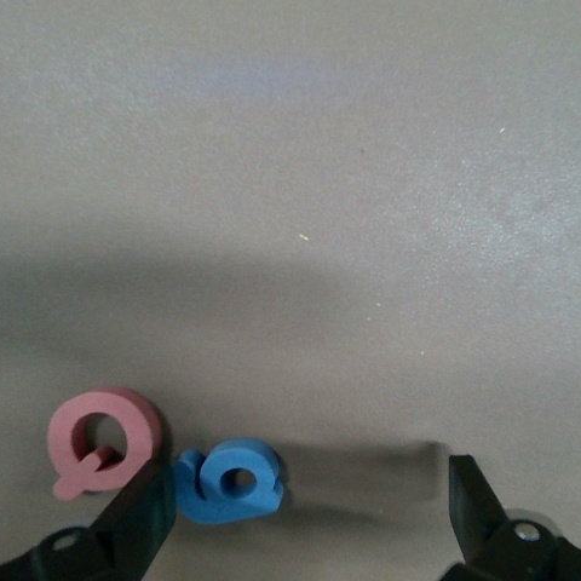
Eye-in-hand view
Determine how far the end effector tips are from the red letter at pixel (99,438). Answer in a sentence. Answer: Measured at the fingertips, my distance to the red letter at pixel (99,438) is 7 centimetres.
